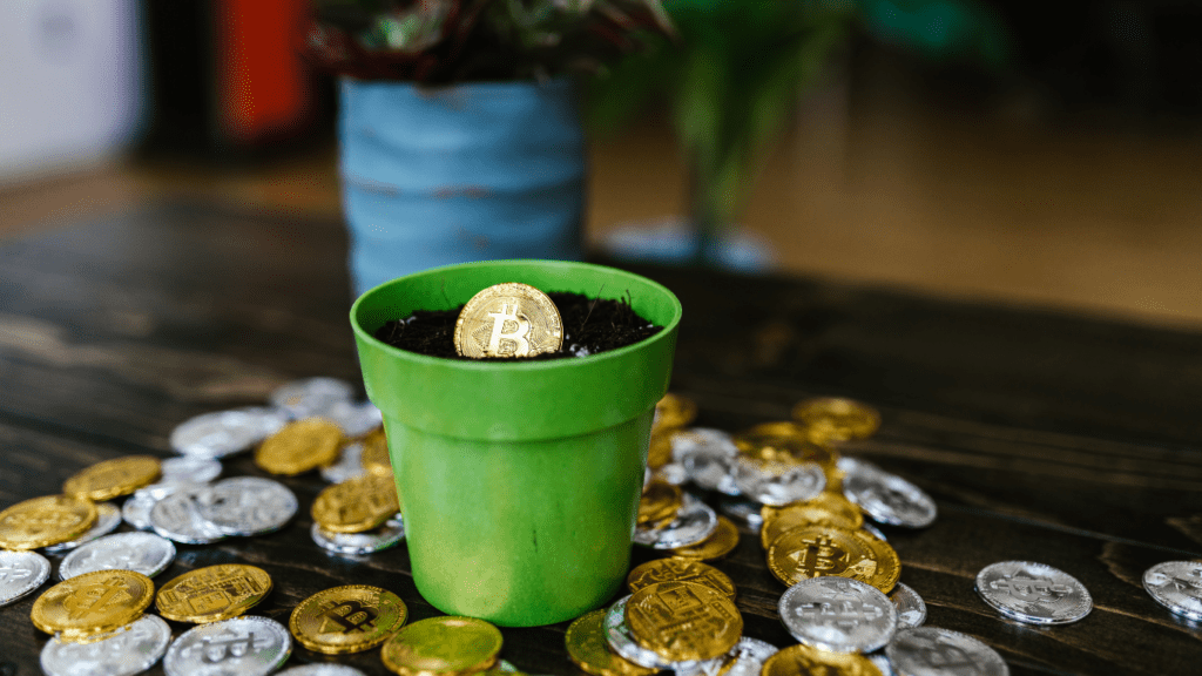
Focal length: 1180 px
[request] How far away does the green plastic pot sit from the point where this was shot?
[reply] 0.377 m.
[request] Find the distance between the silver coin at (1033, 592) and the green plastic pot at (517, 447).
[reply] 0.192 m.
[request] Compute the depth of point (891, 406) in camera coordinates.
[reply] 0.576 m.
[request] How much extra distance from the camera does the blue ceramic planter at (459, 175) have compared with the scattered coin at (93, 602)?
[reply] 0.171 m.
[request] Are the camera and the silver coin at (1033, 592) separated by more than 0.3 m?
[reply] Yep.
